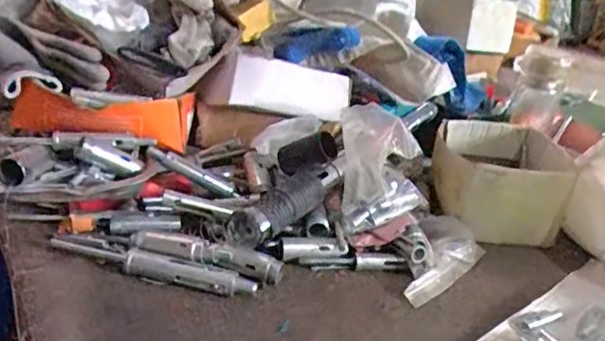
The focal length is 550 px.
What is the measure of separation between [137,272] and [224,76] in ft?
0.922

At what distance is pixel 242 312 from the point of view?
0.479m

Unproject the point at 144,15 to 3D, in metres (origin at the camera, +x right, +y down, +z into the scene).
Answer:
(-0.183, -0.180, 0.637)

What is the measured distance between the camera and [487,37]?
43.09 inches

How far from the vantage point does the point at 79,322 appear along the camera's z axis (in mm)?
440

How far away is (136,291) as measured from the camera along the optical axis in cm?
48.5

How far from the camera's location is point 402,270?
1.864 feet

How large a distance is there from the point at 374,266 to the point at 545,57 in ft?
1.357

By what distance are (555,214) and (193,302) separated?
413 mm

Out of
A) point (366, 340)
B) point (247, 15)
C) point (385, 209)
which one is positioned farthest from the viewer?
point (247, 15)

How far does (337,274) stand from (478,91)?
1.437 feet

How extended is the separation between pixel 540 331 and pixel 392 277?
144 millimetres

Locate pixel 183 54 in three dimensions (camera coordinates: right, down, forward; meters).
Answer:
(-0.130, -0.126, 0.598)

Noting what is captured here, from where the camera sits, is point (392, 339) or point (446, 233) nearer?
point (392, 339)

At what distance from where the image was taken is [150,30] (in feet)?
2.079

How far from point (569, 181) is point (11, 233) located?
582 mm

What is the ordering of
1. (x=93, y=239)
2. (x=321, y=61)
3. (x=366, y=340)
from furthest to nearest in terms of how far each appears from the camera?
(x=321, y=61), (x=93, y=239), (x=366, y=340)

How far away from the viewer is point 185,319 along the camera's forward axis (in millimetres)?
461

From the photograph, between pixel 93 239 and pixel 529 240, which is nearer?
pixel 93 239

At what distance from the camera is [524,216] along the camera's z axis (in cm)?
62.6

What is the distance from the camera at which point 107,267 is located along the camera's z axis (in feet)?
1.661

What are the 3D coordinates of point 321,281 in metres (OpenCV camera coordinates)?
(0.018, 0.109, 0.540)

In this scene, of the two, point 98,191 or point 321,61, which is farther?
point 321,61
